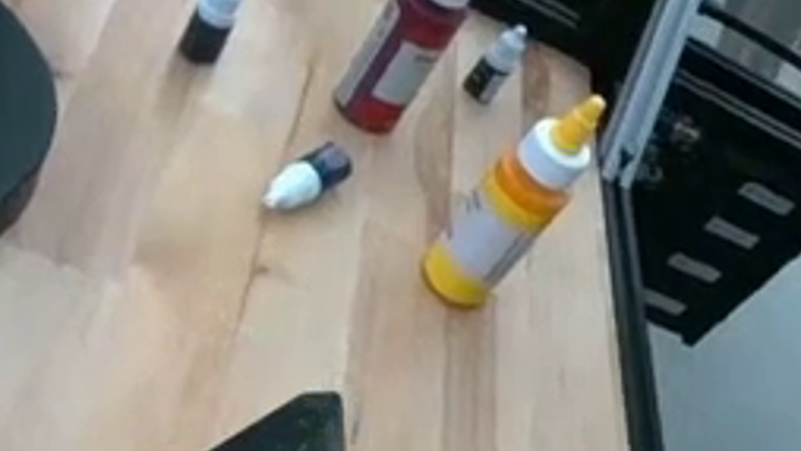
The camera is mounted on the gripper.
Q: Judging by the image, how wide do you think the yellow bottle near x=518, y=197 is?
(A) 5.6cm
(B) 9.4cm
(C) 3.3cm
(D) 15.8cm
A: C
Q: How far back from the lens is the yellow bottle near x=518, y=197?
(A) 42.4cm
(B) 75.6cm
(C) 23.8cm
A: A
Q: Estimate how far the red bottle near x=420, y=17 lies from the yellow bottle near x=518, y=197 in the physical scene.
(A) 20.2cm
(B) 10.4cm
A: B
